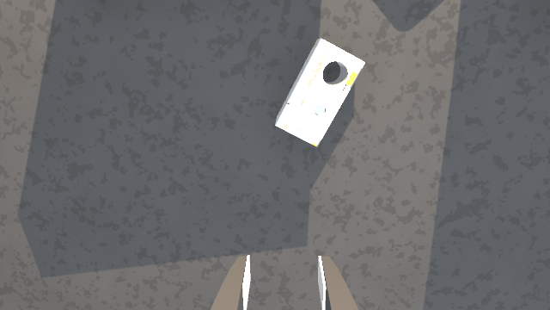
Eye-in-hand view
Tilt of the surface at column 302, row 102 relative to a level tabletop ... 0°
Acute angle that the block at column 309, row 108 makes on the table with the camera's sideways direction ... 63°
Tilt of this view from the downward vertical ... 16°
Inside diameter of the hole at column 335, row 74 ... 17 millimetres
